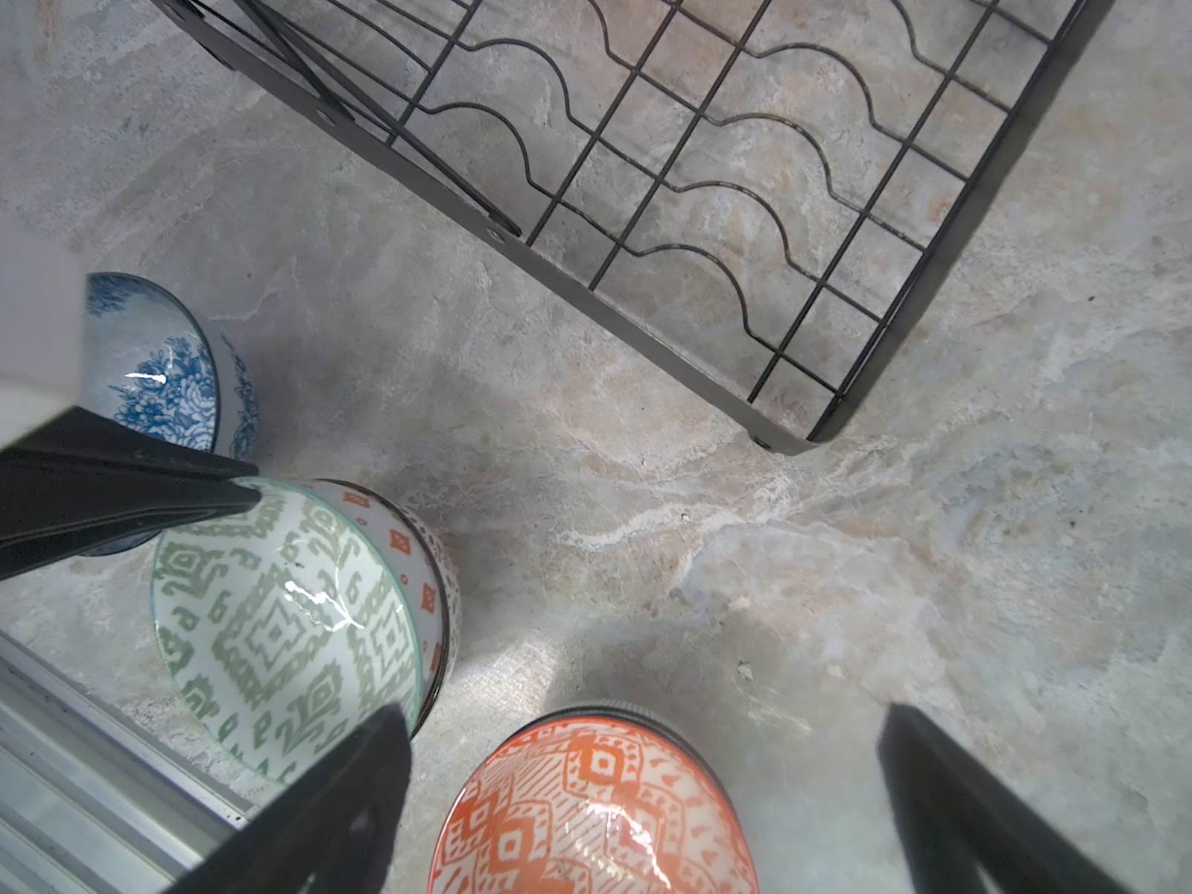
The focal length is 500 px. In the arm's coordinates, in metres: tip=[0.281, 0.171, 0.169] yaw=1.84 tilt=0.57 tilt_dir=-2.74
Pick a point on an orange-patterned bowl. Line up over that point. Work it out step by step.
Orange-patterned bowl: at (588, 813)
Spot straight below the gripper: (668, 586)
Gap right in the image ≈ -0.023 m
Gap up in the image ≈ -0.053 m
Image right, in the arm's axes = (cos(yaw), sin(yaw)) = (cos(1.84), sin(1.84)) = (-0.266, 0.964)
Image up, in the arm's axes = (-sin(yaw), cos(yaw)) = (-0.964, -0.266)
Move = gap right × image right + gap up × image up = -0.023 × (-0.266, 0.964) + (-0.053) × (-0.964, -0.266) = (0.057, -0.008) m
Target = tip + move = (0.281, 0.171) + (0.057, -0.008) = (0.338, 0.163) m
Distance to move = √(0.057² + (-0.008)²) = 0.058 m
Lined up before moving (within 0.02 m)? 0.058 ≥ 0.02, so no
